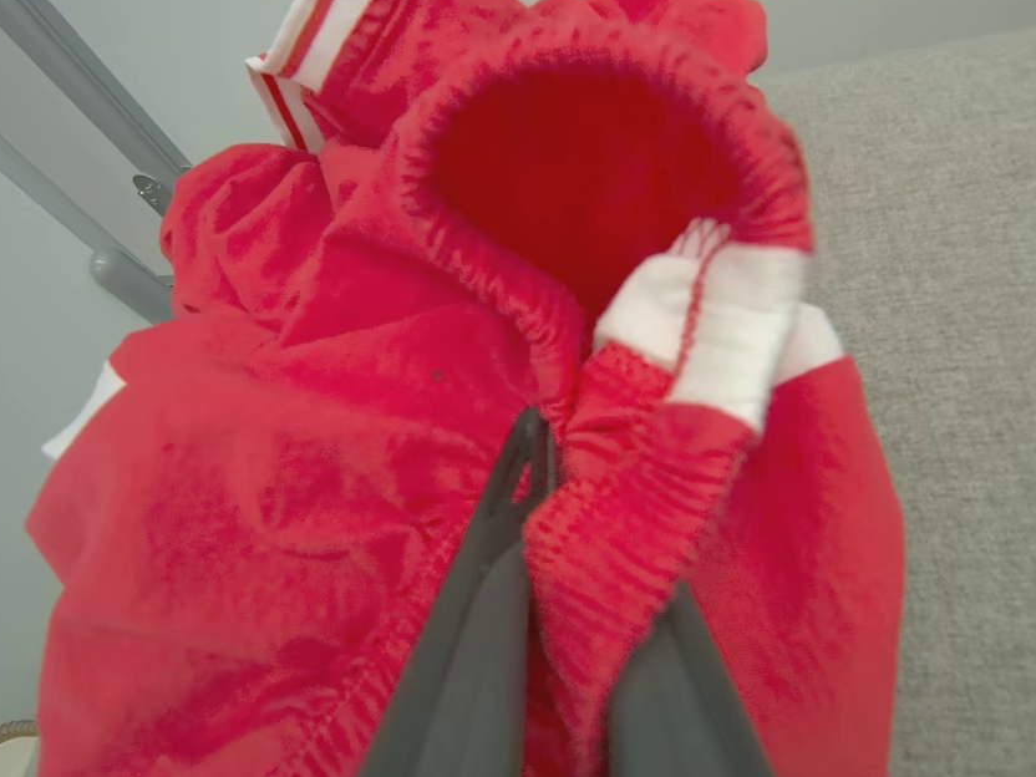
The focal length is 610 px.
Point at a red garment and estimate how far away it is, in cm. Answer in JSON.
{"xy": [409, 303], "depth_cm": 13.6}
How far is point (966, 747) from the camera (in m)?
0.102
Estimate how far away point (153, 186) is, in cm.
67.2
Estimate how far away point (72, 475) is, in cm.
12.7
